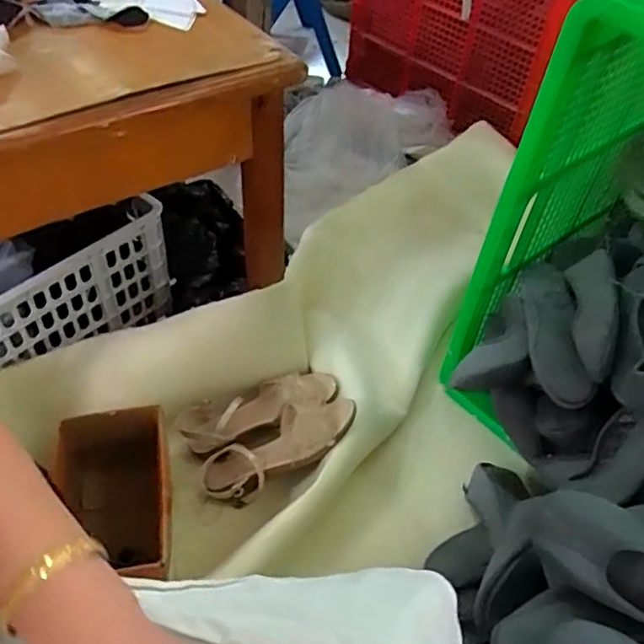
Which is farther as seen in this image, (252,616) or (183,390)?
(183,390)

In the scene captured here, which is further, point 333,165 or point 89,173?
point 333,165

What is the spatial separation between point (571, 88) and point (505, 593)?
0.588m

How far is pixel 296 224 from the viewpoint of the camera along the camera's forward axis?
55.31 inches

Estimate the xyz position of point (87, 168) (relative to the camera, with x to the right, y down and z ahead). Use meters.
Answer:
(-0.231, -0.152, 0.609)

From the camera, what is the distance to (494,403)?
0.962 m

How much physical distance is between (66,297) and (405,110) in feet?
3.182

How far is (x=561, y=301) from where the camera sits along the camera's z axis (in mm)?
893

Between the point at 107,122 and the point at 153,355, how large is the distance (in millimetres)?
448

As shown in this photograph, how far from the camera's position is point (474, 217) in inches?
55.06

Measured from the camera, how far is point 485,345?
0.845 meters

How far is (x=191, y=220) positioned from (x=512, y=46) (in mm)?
840

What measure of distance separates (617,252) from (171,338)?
727 millimetres

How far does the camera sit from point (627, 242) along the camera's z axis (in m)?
0.992

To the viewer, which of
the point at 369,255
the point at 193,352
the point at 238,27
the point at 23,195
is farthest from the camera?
the point at 369,255

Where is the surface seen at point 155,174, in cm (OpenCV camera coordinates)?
(-18.7, -16.5, 69.5)

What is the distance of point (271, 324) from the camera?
95.6 cm

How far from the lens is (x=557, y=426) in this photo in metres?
0.852

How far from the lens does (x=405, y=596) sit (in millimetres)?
442

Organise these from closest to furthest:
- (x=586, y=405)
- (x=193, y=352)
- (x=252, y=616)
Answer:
1. (x=252, y=616)
2. (x=586, y=405)
3. (x=193, y=352)

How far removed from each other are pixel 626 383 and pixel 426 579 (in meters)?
0.446

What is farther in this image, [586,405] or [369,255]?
[369,255]

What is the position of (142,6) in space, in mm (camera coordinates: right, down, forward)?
(-210, -368, 720)
